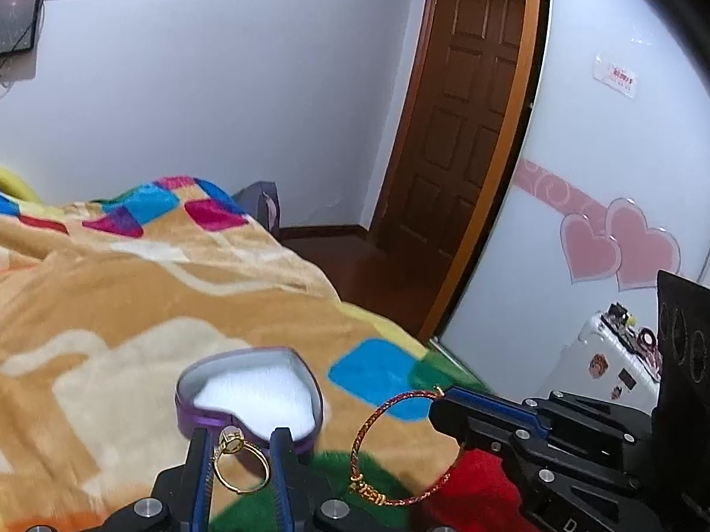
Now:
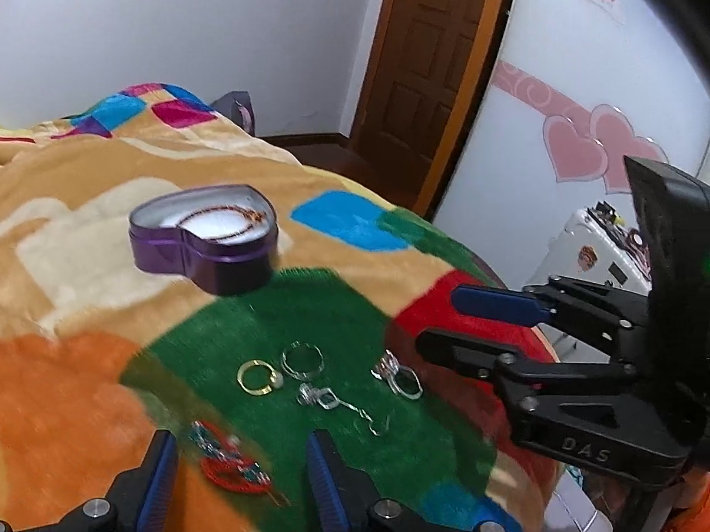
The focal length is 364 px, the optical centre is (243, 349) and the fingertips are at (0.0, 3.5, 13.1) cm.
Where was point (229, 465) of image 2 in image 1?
out of view
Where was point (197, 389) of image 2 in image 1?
out of view
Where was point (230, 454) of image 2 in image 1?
out of view
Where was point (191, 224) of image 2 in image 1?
[236, 397]
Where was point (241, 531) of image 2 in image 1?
out of view
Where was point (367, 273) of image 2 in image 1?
[400, 453]
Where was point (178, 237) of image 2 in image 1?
[227, 420]
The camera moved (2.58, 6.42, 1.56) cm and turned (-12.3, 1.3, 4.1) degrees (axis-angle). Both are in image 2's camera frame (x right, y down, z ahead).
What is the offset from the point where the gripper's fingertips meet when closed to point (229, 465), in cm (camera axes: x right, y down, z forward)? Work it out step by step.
Same point in image 1: out of view, so can't triangulate
Depth by eye ≈ 14.4 cm
Right of the camera = (x - centre x) · depth / focal length = (229 - 243) · 14.4 / 364 = -0.6 cm
Down from the camera = (y - centre y) · depth / focal length = (465 - 349) · 14.4 / 364 = 4.6 cm
From the fingertips = (right, down, depth) - fingertips = (-0.6, 4.6, 14.4) - (0.0, 3.5, 13.1) = (-0.6, 1.1, 1.3) cm
Between the fingers? maybe
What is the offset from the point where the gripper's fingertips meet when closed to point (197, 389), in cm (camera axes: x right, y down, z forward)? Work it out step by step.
Same point in image 1: out of view, so can't triangulate
Depth by eye ≈ 17.2 cm
Right of the camera = (x - centre x) · depth / focal length = (197 - 243) · 17.2 / 364 = -2.2 cm
Down from the camera = (y - centre y) · depth / focal length = (389 - 349) · 17.2 / 364 = 1.9 cm
From the fingertips = (right, down, depth) - fingertips = (-2.2, 1.9, 17.2) - (0.0, 3.5, 13.1) = (-2.2, -1.6, 4.1) cm
Between the fingers? no
